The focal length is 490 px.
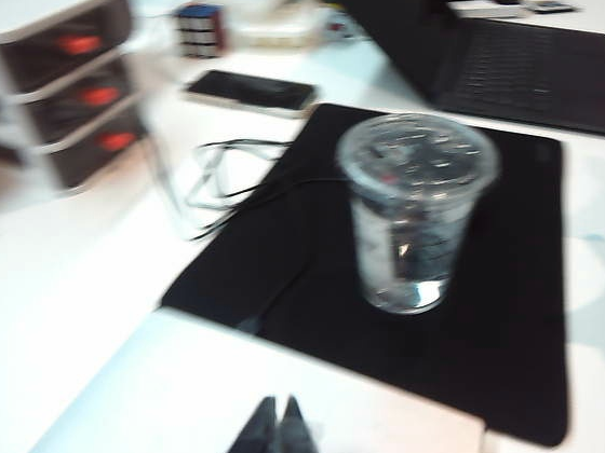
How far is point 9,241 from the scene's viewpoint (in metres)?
0.437

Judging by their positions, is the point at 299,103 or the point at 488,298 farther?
the point at 299,103

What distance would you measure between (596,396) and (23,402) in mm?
361

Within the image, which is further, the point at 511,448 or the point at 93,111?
the point at 93,111

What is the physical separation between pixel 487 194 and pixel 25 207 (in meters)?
0.431

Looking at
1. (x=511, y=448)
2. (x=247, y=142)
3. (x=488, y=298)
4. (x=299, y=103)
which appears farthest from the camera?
(x=299, y=103)

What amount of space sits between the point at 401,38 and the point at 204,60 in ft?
0.941

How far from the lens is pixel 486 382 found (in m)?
0.309

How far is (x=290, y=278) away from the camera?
1.253 ft

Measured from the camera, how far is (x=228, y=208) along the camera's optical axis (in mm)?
456

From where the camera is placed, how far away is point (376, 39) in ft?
1.830

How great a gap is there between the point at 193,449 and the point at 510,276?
257 millimetres

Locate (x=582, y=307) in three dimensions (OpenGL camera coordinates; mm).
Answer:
(206, -60, -353)

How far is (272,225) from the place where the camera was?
1.415 feet

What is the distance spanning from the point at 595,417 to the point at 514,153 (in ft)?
0.944

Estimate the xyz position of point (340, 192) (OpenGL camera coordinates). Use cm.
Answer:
(3.7, 3.3, -46.6)

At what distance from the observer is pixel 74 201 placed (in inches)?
18.80

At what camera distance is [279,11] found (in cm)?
75.3

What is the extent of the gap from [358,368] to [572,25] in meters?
0.726

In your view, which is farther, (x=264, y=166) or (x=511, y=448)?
(x=264, y=166)

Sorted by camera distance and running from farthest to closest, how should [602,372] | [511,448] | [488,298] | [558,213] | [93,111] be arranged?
1. [93,111]
2. [558,213]
3. [488,298]
4. [602,372]
5. [511,448]

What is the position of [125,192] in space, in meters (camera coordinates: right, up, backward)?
(-0.170, 0.033, -0.484)

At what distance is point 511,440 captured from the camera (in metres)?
0.286
